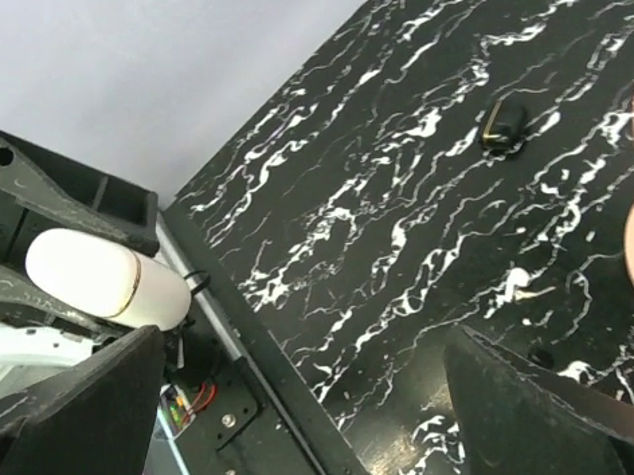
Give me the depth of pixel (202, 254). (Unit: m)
Around 0.692 meters.
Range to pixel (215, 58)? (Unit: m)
Around 0.732 meters.
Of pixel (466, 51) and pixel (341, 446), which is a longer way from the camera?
Pixel (466, 51).
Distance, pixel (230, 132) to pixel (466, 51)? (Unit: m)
Around 0.351 meters.
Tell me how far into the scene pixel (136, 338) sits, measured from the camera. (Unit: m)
Around 0.128 meters.
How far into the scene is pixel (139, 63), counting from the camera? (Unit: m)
Around 0.682 meters.
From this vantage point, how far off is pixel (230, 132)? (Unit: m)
Around 0.792 meters.
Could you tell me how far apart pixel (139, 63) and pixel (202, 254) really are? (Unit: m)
Around 0.258 meters.
